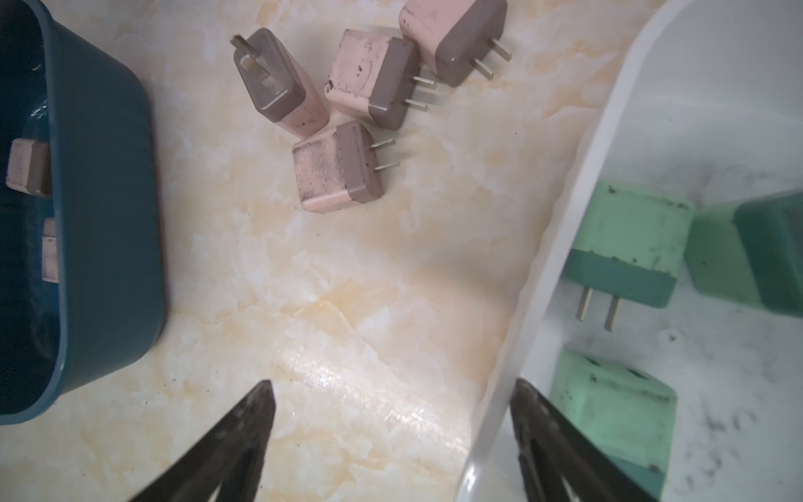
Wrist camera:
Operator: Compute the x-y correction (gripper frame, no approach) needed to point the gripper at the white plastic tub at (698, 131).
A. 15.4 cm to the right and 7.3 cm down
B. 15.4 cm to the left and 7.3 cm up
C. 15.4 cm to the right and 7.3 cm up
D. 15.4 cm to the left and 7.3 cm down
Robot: C. 15.4 cm to the right and 7.3 cm up
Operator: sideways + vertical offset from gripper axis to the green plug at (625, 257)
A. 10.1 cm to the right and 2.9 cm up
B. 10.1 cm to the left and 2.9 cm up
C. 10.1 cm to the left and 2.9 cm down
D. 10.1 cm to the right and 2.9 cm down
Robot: A. 10.1 cm to the right and 2.9 cm up
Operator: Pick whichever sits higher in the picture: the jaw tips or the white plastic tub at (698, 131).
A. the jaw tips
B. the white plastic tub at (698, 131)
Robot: B. the white plastic tub at (698, 131)
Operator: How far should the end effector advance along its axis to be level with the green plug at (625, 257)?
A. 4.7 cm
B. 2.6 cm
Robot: A. 4.7 cm
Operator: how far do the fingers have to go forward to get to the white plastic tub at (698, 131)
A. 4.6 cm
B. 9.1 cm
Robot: B. 9.1 cm
